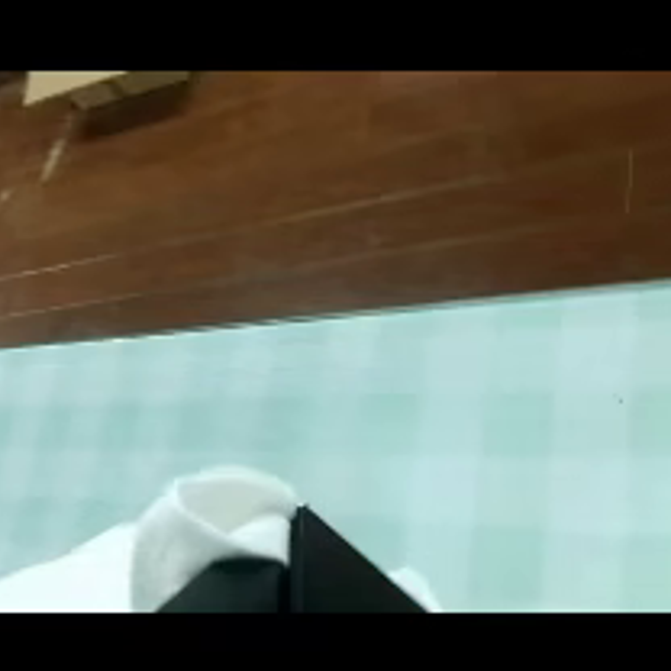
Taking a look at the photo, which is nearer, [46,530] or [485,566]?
[485,566]

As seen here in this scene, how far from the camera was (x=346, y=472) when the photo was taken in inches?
18.40

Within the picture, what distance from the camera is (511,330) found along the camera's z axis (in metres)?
0.460

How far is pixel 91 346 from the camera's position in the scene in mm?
642

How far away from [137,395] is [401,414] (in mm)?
236

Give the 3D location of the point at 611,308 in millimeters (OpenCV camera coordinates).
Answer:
(157, -15, 437)

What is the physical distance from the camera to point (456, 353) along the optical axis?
47.1 cm

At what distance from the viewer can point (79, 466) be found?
588 millimetres

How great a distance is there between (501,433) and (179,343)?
0.902 ft

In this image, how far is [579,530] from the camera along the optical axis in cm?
38.9

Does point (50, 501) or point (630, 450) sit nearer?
point (630, 450)

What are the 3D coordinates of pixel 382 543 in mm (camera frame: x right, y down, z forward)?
(28, 124, 436)

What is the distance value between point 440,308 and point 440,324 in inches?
0.58

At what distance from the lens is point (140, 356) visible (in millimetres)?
607

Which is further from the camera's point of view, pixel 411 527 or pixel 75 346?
pixel 75 346

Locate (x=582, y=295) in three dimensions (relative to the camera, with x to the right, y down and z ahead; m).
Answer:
(0.144, -0.023, 0.449)

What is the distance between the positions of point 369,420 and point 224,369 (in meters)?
0.135

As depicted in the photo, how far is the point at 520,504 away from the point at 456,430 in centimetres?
6.0

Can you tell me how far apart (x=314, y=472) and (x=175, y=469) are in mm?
122

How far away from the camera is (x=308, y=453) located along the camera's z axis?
487mm

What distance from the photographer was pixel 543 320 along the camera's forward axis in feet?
1.486
